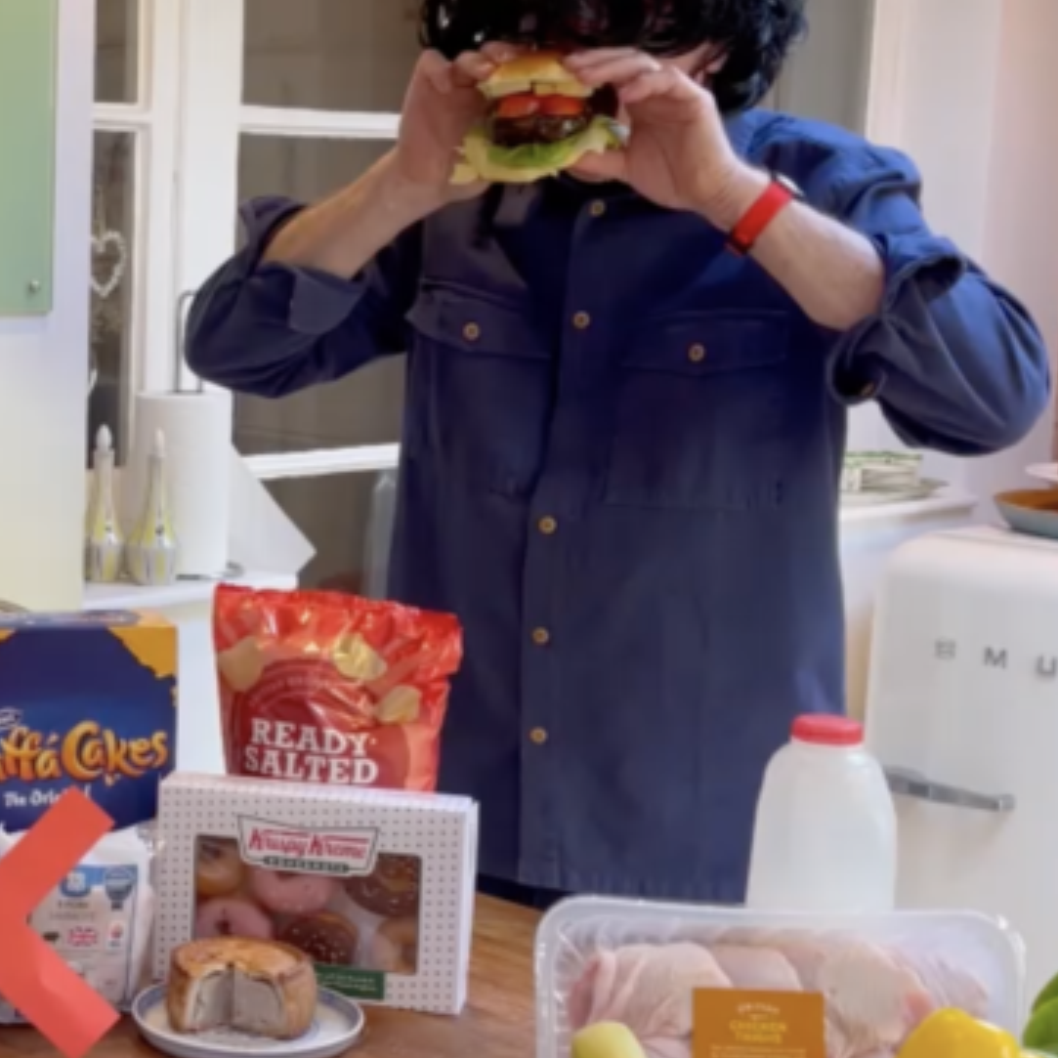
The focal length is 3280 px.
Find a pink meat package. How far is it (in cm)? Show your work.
Location: (778, 959)
Edge pixels: (531, 977), (1018, 989)
Span in pixels = sqrt((1018 - 531)**2 + (989 - 977)**2) = 487 px
True span ~ 24.0 cm
Depth = focal length * true span / span in pixels = 3280 * 24.0 / 487 = 161.6 cm
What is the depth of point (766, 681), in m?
2.364
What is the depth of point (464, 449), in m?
2.434
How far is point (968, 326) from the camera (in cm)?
220.8
